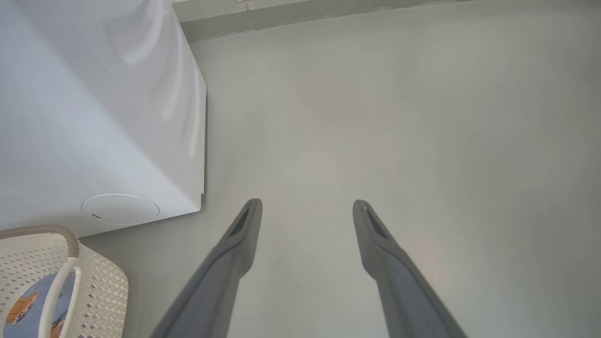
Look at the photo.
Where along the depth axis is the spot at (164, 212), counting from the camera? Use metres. 0.406 m
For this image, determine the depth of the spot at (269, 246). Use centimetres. 41.1 cm
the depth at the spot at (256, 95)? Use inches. 25.9 in
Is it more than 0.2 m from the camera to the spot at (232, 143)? Yes
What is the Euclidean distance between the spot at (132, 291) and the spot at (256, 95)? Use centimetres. 54.0 cm
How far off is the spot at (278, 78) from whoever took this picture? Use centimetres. 69.8 cm
